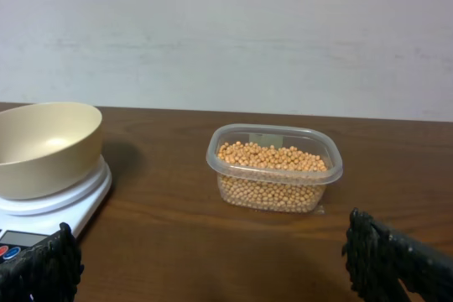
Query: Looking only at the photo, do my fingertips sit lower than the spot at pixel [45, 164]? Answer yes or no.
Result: Yes.
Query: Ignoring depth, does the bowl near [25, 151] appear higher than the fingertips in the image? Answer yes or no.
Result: Yes.
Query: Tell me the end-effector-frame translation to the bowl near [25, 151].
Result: Left by 25.9 centimetres, down by 9.3 centimetres, forward by 27.8 centimetres.
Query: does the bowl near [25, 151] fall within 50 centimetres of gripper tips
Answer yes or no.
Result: Yes.
